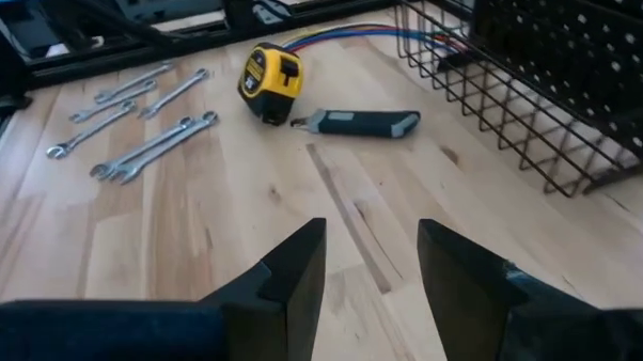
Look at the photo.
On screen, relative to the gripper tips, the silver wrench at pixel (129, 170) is higher.
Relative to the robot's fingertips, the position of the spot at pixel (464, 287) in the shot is lower.
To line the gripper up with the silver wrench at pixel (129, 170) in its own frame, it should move 247 mm left and 78 mm down.
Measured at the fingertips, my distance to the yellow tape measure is 316 mm.
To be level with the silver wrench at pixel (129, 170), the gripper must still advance 262 mm.
